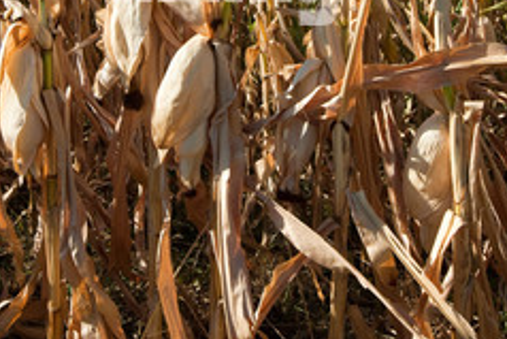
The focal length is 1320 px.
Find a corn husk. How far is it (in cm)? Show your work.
Location: (20, 97)
Edges: (15, 22), (24, 173)
Size in the image = √((24 − 15)² + (173 − 22)²) = 151 px
Physical size ≈ 24.0 cm
Distance from the camera = focal length × physical size ÷ size in the image = 1320 × 24.0 ÷ 151 = 209.8 cm
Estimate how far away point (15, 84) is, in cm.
208.6
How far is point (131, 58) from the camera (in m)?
2.028
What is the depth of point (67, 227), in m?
2.112
